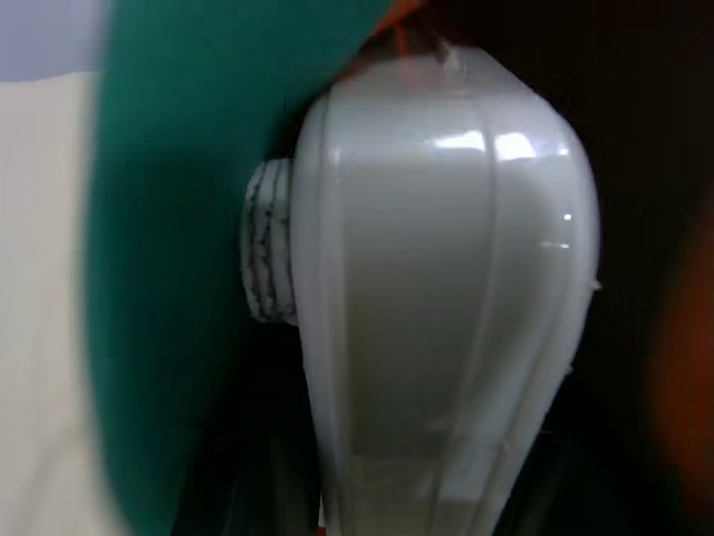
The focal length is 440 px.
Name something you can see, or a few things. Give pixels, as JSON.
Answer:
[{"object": "white box", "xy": [446, 290]}]

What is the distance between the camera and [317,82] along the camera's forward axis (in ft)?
0.199

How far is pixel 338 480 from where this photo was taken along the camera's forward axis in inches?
2.42

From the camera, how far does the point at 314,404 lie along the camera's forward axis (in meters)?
0.063

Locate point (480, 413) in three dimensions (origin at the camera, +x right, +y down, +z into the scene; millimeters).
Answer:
(17, 20, 61)

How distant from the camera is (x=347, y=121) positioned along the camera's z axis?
5.5cm

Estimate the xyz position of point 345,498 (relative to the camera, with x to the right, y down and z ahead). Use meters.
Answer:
(-0.002, 0.033, 0.063)

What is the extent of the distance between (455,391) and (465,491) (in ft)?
0.049

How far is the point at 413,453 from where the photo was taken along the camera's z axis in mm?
61

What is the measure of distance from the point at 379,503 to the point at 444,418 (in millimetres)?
16

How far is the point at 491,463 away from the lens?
61mm

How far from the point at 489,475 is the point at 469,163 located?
0.043m

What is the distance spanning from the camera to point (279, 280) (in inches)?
2.27

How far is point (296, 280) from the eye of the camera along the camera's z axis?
0.057m
